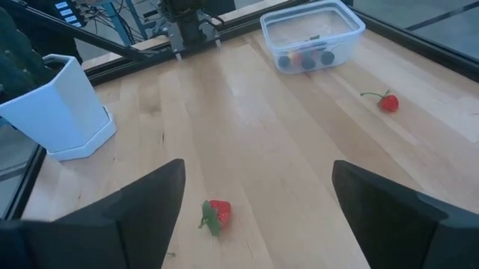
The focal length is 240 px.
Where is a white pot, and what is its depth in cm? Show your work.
Pixel: (58, 114)
Endpoints: (39, 88), (101, 145)
Size in the image = √((101 - 39)² + (145 - 88)²) = 84 px
Physical size ≈ 13.9 cm
Depth = focal length × physical size / size in the image = 240 × 13.9 / 84 = 39.7 cm
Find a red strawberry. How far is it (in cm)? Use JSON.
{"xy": [388, 103], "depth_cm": 35.2}
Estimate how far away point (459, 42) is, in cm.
180.8
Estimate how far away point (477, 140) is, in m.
0.295
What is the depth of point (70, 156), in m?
0.425
